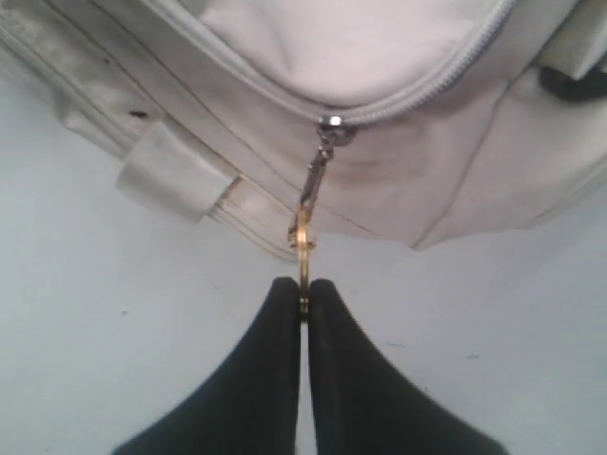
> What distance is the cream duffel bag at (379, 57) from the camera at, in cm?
The camera is 15.6 cm from the cream duffel bag at (379, 57).
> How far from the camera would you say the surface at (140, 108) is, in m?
I'd say 0.195 m.
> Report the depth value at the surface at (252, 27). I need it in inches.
Around 6.3 in.
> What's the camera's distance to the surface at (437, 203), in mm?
Looks like 195 mm.
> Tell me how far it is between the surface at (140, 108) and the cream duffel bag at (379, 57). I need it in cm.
Around 10.1 cm, point to point.
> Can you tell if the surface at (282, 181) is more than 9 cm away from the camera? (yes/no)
yes
